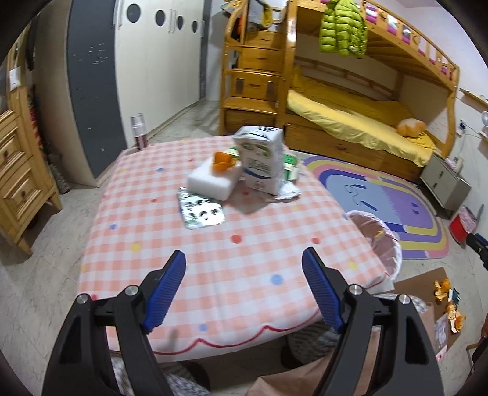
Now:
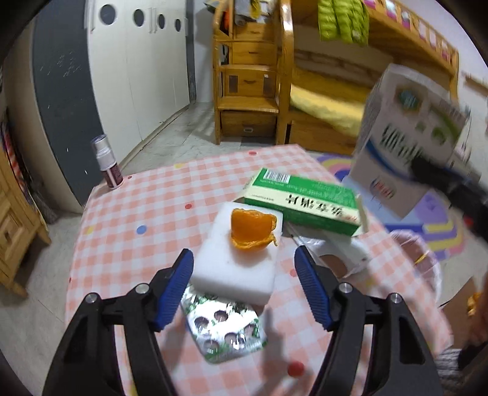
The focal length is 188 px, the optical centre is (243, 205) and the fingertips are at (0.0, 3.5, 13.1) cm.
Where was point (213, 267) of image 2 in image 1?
[200, 175]
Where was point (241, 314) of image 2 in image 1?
[211, 203]
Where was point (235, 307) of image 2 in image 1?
[208, 200]
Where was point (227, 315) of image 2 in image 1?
[203, 202]
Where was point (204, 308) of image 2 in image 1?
[192, 198]
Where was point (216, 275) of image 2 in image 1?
[201, 178]
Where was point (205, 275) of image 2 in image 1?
[195, 177]
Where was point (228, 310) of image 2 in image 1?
[204, 201]
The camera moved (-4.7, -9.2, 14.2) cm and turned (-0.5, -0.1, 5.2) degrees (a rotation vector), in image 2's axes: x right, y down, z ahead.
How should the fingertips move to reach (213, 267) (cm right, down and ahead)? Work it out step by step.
In image 1: (200, 175)
Lens distortion: small
With the camera's turn undone = (200, 175) rotated by (0.5, 0.1, -5.2) degrees = (198, 177)
Shift in y = 177 - 267 = -90 px
Pixels from centre = 177 - 205 = -28 px
Depth = (focal length * move down - pixels from centre * move ahead) / shift = (188 * (-9.2) - (-28) * 14.2) / (-90) = (-1729.6 - (-397.6)) / (-90) = -1332 / (-90) = 14.8 cm
Right of the camera ≈ -2.5 cm
Down from the camera ≈ 5.1 cm
From the fingertips = (right, down, depth) - fingertips = (-2.5, 5.1, 14.8) - (0.0, 3.5, 13.1) = (-2.5, 1.6, 1.7) cm
Would closing now pinch that exact spot? no
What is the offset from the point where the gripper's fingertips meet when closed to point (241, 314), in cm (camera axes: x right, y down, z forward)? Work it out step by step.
In image 1: (211, 203)
Lens distortion: too large to triangulate
Estimated depth ≈ 13.9 cm
Right of the camera ≈ -0.1 cm
Down from the camera ≈ 9.1 cm
From the fingertips = (right, down, depth) - fingertips = (-0.1, 9.1, 13.9) - (0.0, 3.5, 13.1) = (-0.1, 5.6, 0.8) cm
Would closing now pinch that exact spot? no
